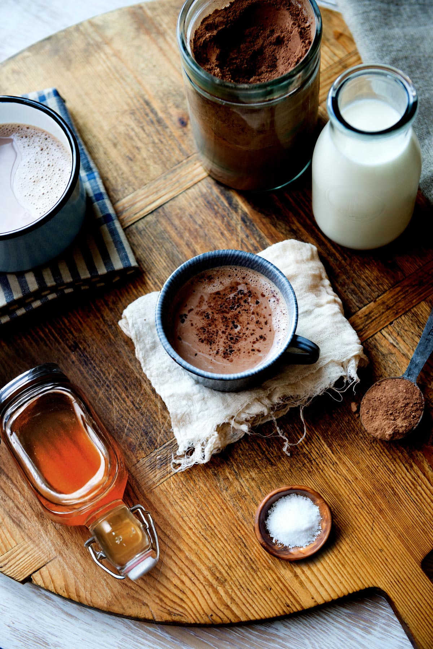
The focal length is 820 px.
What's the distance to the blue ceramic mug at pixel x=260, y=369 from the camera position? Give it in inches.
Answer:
about 21.4 in
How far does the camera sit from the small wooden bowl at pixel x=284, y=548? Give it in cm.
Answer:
about 57.6 cm
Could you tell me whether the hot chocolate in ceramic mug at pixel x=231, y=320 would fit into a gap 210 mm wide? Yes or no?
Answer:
yes
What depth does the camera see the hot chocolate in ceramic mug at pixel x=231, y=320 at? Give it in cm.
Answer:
about 58.4 cm
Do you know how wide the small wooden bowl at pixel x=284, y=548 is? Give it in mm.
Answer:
about 54 mm
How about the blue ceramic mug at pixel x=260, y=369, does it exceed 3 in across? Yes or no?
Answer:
yes
